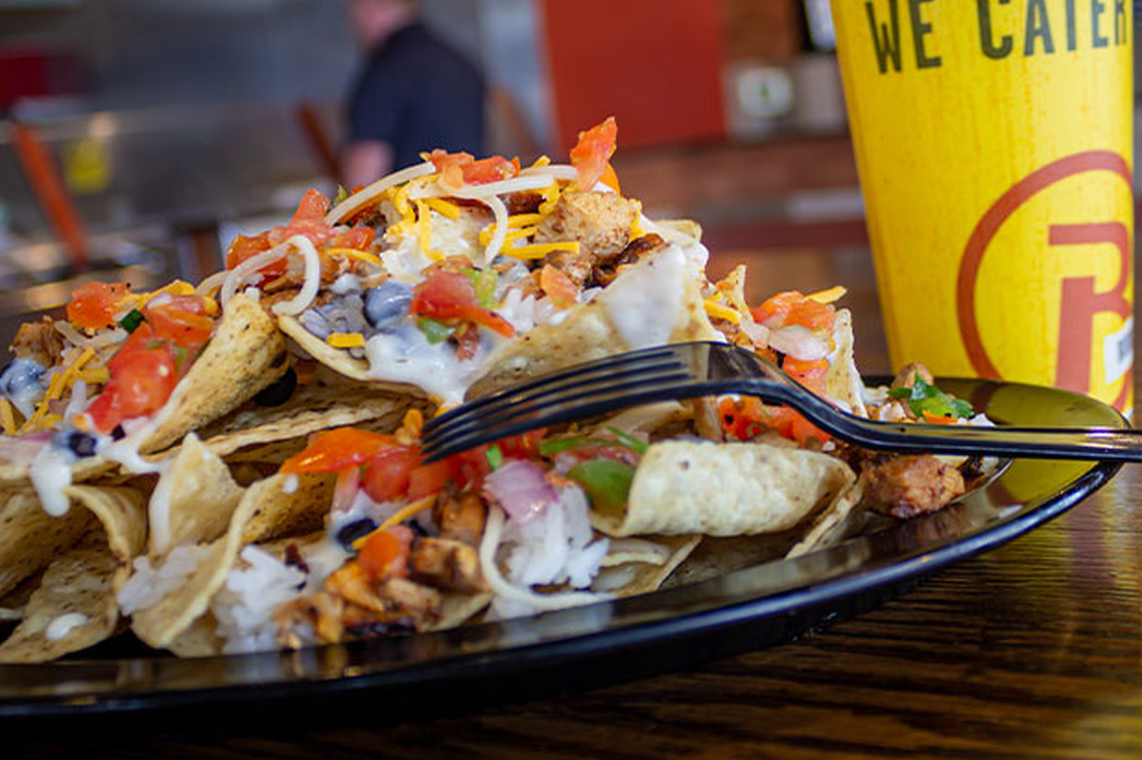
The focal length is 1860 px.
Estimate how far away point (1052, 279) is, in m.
0.536
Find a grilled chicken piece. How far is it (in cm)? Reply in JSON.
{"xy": [589, 224], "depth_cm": 45.5}
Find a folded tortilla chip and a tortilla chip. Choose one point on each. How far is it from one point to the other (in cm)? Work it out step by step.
Folded tortilla chip: pixel (729, 487), depth ≈ 39.7 cm
Tortilla chip: pixel (606, 325), depth ≈ 42.3 cm
Difference across the image ≈ 4.3 cm
Depth difference = 42.3 − 39.7 = 2.6 cm
Straight-line distance = √(difference across the image² + depth difference²) = √(4.3² + 2.6²) = 5.0 cm
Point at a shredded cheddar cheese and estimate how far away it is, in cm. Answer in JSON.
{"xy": [58, 390], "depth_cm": 45.6}
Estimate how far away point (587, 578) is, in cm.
39.5
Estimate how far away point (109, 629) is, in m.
0.392
